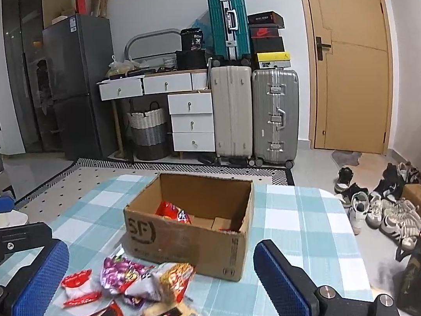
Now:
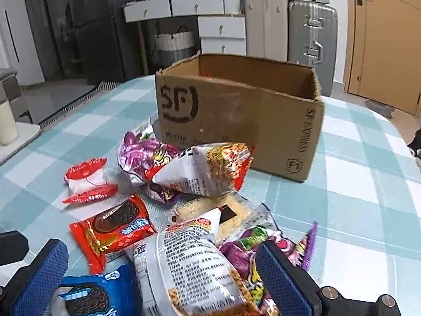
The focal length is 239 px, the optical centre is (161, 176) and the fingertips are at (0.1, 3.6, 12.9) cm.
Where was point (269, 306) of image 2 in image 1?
out of view
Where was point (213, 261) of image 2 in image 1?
out of view
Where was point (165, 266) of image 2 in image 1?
out of view
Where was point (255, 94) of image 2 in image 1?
[194, 229]
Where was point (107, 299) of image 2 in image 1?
out of view
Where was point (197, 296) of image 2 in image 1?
out of view
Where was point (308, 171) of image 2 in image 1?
[241, 274]
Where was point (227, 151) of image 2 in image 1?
[173, 276]
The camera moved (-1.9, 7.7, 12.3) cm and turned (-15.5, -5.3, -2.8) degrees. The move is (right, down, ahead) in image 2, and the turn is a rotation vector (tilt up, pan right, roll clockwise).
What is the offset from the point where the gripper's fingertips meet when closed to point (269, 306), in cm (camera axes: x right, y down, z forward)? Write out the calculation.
Same point in image 1: out of view, so can't triangulate
Depth by eye ≈ 12.7 cm
Right of the camera ≈ 7.0 cm
Down from the camera ≈ 8.4 cm
From the fingertips = (right, down, depth) - fingertips = (7.0, 8.4, 12.7) - (0.1, 3.6, 12.9) = (6.9, 4.8, -0.2) cm
Is that point where the fingertips would close? no
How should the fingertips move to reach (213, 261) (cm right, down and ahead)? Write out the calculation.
Same point in image 1: out of view, so can't triangulate
Depth by eye ≈ 13.7 cm
Right of the camera ≈ 3.2 cm
Down from the camera ≈ 5.2 cm
From the fingertips = (right, down, depth) - fingertips = (3.2, 5.2, 13.7) - (0.1, 3.6, 12.9) = (3.1, 1.6, 0.8) cm
Is that point where the fingertips would close? maybe
